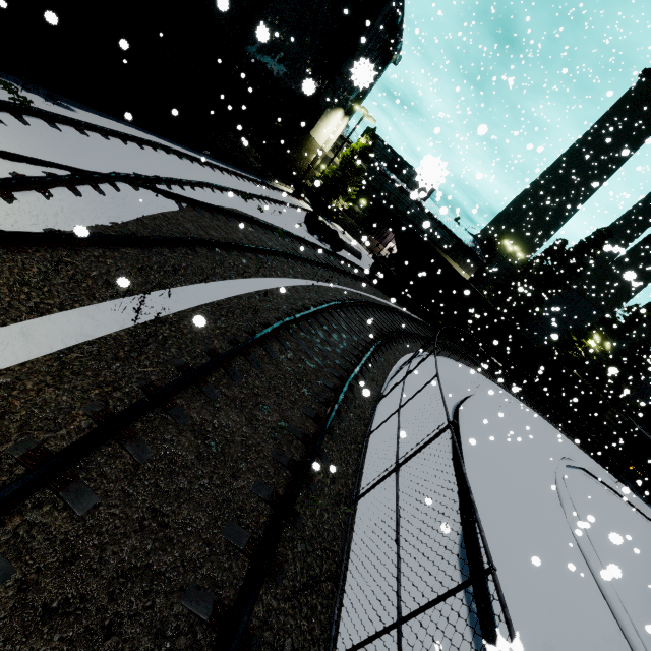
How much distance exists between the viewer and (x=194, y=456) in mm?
3838

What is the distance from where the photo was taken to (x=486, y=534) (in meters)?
6.98

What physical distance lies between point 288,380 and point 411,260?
1729 centimetres

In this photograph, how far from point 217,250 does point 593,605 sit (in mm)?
12857

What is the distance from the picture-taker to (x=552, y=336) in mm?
9391

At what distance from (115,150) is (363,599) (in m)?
11.6

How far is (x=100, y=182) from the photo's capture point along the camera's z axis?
6930mm

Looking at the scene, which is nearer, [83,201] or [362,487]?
[362,487]

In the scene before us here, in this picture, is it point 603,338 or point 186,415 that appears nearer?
point 186,415

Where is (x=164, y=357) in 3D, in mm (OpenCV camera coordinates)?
(-2316, 460, 4676)

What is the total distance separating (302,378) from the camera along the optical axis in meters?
6.79

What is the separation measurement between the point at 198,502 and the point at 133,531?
2.21 ft

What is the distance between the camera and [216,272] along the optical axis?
7.98m

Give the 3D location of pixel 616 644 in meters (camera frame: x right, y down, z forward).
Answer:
(6.42, 7.03, 7.18)

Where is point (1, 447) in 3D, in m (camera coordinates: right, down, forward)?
(-2.71, 1.02, 2.72)

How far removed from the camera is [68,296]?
4.45 metres

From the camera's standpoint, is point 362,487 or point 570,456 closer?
point 362,487

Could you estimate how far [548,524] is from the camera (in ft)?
32.7

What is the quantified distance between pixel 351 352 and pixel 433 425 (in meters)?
3.57

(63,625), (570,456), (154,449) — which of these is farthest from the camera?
(570,456)

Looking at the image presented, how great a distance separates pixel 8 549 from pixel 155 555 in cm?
103

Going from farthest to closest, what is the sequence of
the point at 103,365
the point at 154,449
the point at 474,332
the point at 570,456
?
the point at 474,332 > the point at 570,456 > the point at 103,365 > the point at 154,449

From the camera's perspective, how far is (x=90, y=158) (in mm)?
7586
